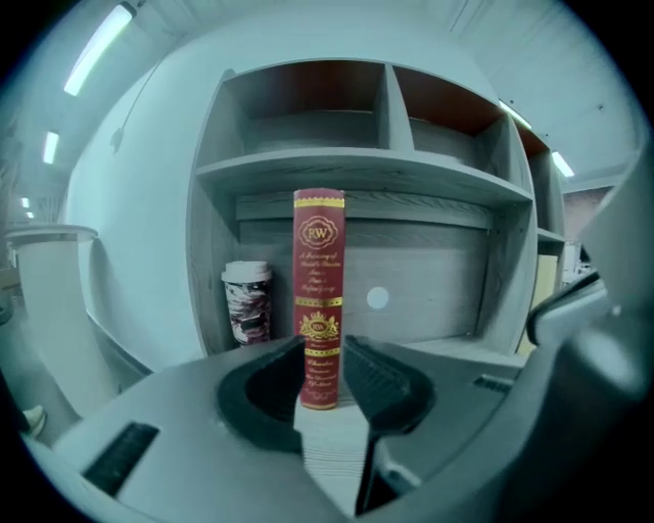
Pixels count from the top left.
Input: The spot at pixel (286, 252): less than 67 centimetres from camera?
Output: Yes
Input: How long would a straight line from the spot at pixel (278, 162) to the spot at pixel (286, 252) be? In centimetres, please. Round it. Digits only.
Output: 17
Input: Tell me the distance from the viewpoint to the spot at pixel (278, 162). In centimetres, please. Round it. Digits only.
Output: 17
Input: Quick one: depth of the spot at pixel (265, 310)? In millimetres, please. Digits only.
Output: 249
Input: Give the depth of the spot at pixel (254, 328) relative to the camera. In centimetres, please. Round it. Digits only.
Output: 24
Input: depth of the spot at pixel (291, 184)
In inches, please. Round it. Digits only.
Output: 10
